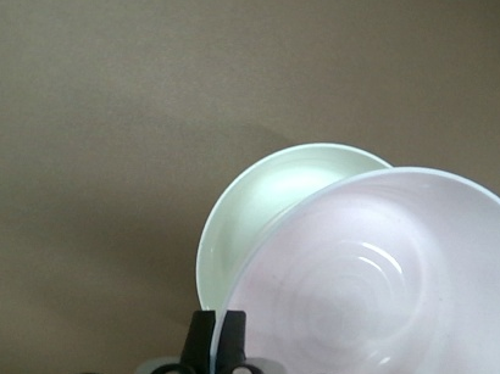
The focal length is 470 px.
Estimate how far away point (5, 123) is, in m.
0.251
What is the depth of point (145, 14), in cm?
25.6
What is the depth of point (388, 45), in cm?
27.0
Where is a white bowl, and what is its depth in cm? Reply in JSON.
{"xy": [296, 172], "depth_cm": 24.2}
